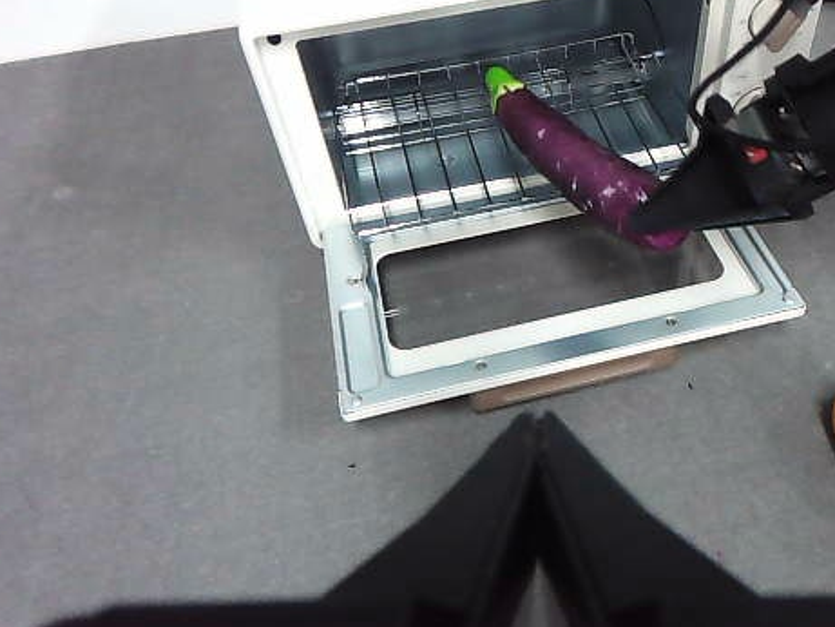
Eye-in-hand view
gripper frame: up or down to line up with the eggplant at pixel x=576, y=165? Down
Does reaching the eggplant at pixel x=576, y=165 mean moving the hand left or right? right
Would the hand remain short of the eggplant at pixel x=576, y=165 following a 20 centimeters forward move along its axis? Yes
